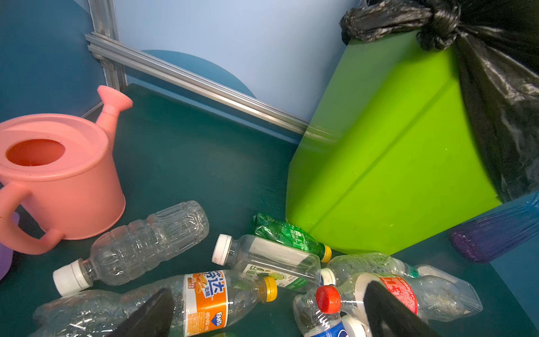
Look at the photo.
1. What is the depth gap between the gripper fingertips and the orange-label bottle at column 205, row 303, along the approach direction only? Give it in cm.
6.9 centimetres.
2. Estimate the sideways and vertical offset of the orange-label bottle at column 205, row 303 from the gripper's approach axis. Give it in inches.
Left: 2.5 inches, then down: 4.5 inches.
